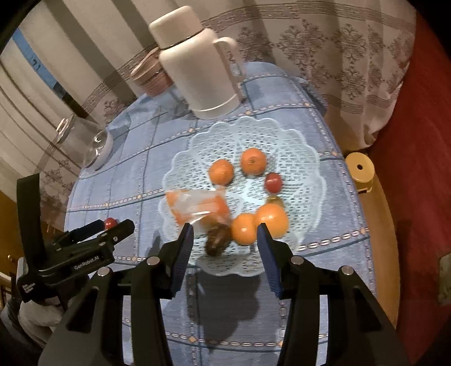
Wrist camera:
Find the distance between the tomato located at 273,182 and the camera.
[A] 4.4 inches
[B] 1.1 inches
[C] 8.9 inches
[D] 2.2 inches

C

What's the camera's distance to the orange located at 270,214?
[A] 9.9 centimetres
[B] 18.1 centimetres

B

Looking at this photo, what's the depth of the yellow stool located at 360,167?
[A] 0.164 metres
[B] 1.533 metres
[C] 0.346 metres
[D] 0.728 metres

D

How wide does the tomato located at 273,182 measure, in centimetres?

2.4 centimetres.

